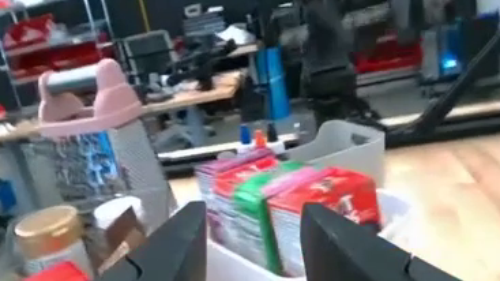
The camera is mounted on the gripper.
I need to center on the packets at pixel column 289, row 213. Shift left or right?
right
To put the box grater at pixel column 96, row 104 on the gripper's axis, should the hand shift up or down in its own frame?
down
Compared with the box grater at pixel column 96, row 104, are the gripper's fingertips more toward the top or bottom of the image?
bottom
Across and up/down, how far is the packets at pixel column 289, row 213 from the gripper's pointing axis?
right: 4.0 centimeters, then down: 9.3 centimeters
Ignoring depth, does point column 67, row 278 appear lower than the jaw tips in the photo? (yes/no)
yes
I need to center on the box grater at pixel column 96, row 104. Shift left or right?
left
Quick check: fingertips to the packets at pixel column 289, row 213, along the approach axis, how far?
around 17.9 centimeters
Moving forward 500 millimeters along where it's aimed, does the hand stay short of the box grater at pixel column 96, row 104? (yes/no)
no
